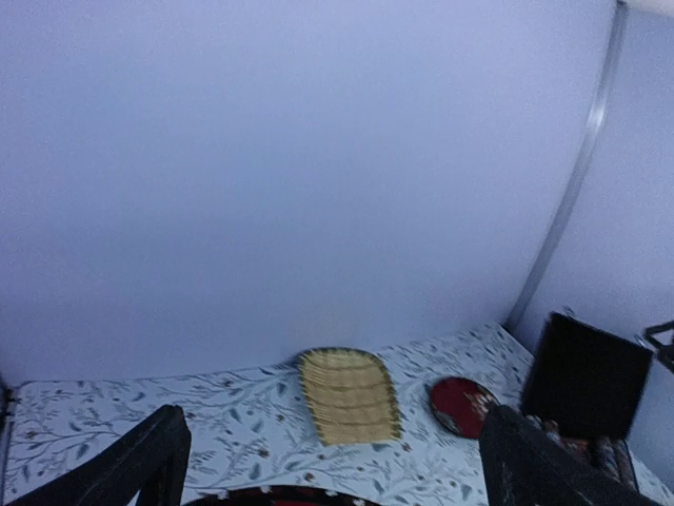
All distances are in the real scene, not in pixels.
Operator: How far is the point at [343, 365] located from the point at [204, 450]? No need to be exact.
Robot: ~0.30 m.
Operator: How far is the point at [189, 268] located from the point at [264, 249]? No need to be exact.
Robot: ~0.11 m.
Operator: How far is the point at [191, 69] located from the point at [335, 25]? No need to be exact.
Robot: ~0.18 m.
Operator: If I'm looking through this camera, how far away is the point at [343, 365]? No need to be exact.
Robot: ~0.64 m.
